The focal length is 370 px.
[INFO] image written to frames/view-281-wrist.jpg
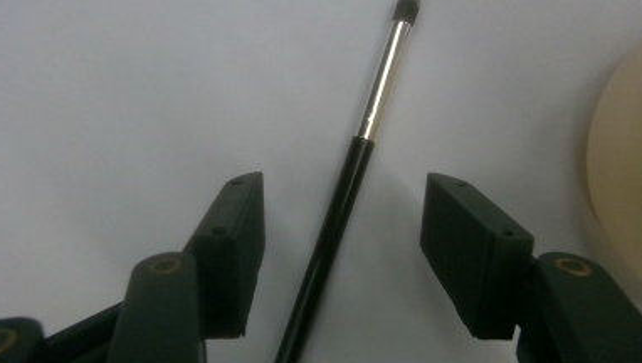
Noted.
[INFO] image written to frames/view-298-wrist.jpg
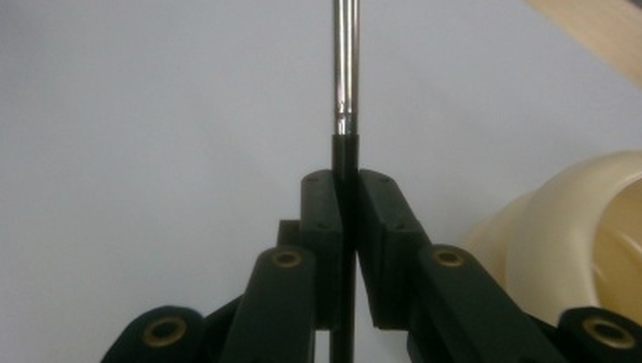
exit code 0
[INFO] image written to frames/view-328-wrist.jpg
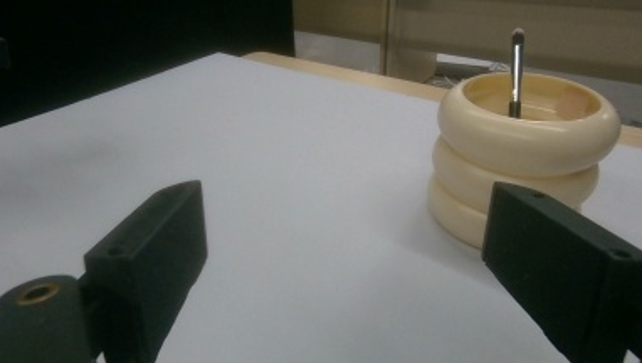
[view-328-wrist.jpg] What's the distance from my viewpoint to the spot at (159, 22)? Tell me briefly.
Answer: Approximately 0.98 m.
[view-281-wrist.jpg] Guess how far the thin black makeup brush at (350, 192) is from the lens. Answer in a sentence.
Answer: The depth is 0.13 m.
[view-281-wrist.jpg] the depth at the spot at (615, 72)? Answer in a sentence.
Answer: The spot at (615, 72) sits about 0.12 m away.
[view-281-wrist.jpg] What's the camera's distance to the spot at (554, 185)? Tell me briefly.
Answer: Roughly 0.13 m.
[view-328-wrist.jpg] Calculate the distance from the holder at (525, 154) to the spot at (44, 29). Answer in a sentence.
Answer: I get 0.97 m.
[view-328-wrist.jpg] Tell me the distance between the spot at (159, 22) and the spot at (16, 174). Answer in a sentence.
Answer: My estimate is 0.76 m.
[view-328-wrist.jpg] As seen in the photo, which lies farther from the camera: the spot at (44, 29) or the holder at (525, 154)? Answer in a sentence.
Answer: The spot at (44, 29) sits farther back.
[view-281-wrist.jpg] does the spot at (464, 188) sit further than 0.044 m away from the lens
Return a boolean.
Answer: true
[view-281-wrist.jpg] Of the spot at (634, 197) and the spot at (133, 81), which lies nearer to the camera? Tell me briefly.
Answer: the spot at (634, 197)
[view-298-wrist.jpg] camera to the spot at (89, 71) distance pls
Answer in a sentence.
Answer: The depth is 0.24 m.
